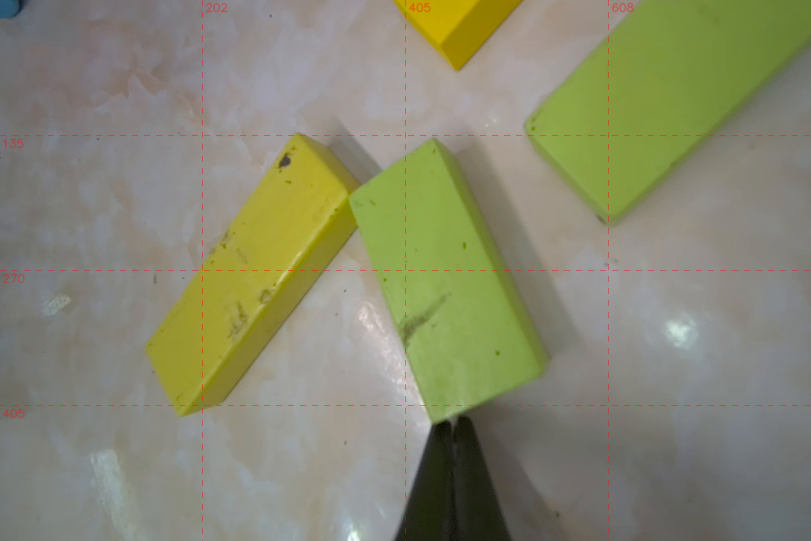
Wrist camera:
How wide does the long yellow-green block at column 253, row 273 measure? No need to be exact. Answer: approx. 0.03 metres
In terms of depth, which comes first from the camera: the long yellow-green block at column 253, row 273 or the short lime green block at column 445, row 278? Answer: the short lime green block
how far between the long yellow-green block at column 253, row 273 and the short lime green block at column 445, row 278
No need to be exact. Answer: approx. 0.06 metres
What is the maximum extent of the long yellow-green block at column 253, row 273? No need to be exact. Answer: approx. 0.09 metres
